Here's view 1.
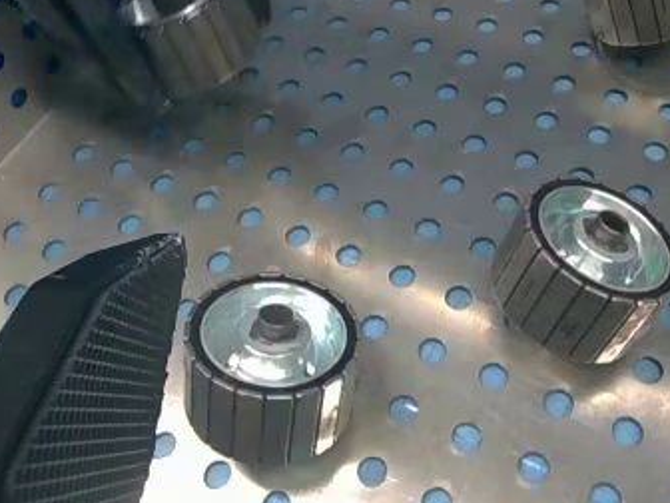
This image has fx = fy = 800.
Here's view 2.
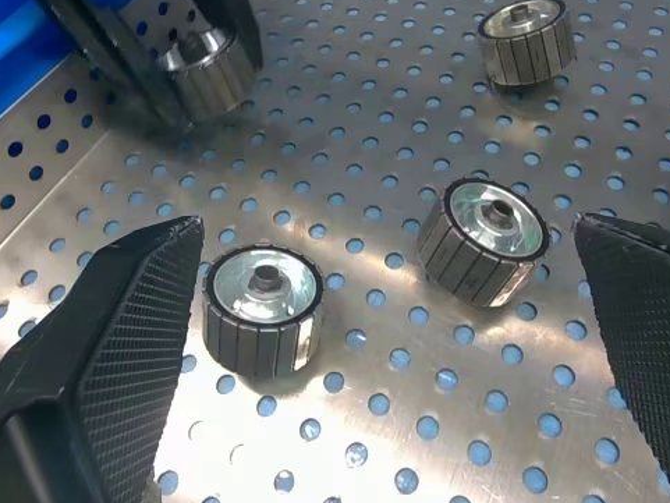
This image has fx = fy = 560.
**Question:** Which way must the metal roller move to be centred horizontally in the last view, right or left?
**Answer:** left

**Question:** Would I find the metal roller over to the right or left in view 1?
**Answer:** right

